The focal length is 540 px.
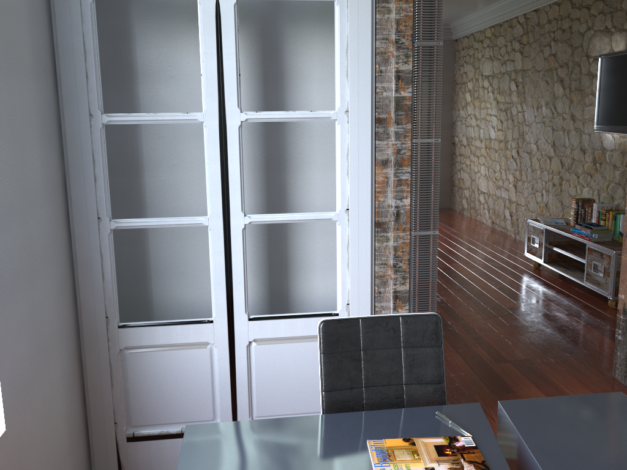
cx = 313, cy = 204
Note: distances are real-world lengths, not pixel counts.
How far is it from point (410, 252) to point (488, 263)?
376 cm

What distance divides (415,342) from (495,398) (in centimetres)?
154

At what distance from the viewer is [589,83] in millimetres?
5382

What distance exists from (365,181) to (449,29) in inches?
284

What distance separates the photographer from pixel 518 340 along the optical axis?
385 cm

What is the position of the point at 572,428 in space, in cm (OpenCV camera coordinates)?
(78, 67, 162)

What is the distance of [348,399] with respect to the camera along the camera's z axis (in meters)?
1.81

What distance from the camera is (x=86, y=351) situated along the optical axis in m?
2.29

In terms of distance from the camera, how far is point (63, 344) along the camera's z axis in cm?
213

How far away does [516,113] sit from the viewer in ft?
22.7

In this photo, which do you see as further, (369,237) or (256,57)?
(256,57)

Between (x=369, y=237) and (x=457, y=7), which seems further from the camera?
(x=457, y=7)

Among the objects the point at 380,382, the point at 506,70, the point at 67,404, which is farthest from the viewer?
the point at 506,70

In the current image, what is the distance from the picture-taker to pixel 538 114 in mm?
6366

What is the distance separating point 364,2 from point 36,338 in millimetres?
1757

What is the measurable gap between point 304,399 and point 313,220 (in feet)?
2.73

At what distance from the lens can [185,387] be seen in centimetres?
239

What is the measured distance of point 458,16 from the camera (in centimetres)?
791

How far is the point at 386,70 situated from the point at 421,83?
0.15 m

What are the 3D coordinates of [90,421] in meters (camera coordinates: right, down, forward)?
(-0.97, 0.94, 2.36)

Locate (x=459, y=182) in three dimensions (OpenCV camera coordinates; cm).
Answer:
(238, -37, 885)

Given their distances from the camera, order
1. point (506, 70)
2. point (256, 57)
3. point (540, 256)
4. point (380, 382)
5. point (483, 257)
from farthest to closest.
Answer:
point (506, 70) > point (483, 257) > point (540, 256) > point (256, 57) > point (380, 382)

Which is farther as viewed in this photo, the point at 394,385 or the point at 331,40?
the point at 331,40
